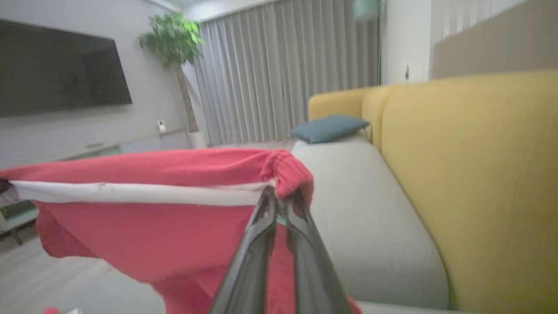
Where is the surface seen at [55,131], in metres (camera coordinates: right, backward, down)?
(-2.010, -1.842, -0.389)

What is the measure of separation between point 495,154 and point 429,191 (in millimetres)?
255

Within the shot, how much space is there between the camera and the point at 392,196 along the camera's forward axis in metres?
0.672

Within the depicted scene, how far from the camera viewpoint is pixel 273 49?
335.3 cm

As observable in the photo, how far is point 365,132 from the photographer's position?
1722 millimetres

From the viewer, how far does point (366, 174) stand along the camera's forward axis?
0.860m

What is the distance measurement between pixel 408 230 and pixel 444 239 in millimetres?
72

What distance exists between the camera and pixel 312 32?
123.97 inches

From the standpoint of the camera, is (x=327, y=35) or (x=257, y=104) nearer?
(x=327, y=35)

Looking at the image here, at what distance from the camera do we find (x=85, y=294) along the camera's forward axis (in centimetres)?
42.4

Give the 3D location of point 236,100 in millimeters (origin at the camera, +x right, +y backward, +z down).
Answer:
(-741, -3779, -1316)

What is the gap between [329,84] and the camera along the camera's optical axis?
3.322m

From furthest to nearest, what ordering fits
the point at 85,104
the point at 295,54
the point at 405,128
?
the point at 295,54 → the point at 85,104 → the point at 405,128

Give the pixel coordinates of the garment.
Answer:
(144,218)

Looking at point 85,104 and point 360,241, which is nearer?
point 360,241

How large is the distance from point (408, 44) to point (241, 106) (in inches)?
105.98

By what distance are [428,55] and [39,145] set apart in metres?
3.068

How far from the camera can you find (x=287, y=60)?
11.021 feet
